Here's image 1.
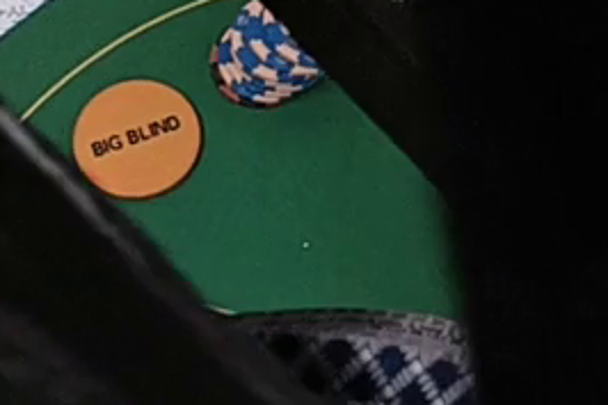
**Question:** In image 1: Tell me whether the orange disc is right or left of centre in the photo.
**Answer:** Left.

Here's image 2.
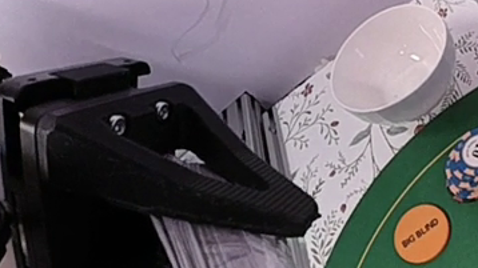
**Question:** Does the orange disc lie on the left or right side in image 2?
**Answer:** Right.

